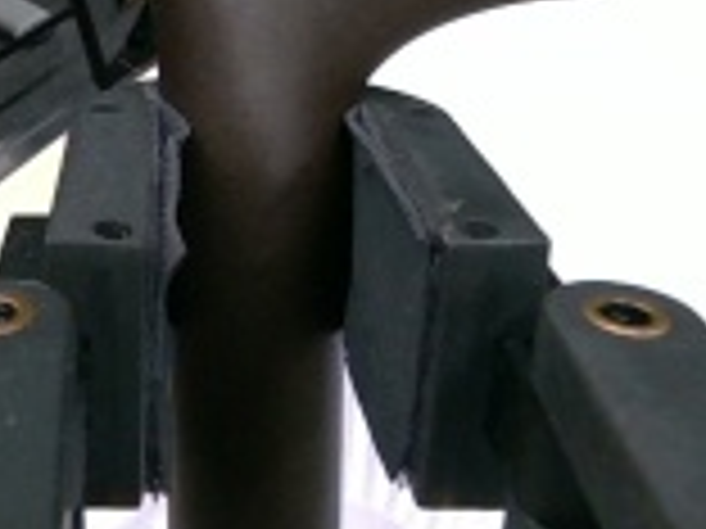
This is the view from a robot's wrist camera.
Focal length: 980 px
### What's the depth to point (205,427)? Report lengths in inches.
4.1 in

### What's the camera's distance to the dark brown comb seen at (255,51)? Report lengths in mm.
97 mm

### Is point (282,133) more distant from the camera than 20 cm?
nope

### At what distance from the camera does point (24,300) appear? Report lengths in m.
0.072 m

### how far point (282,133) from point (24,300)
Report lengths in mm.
36 mm

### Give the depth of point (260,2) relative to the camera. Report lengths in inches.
3.8 in

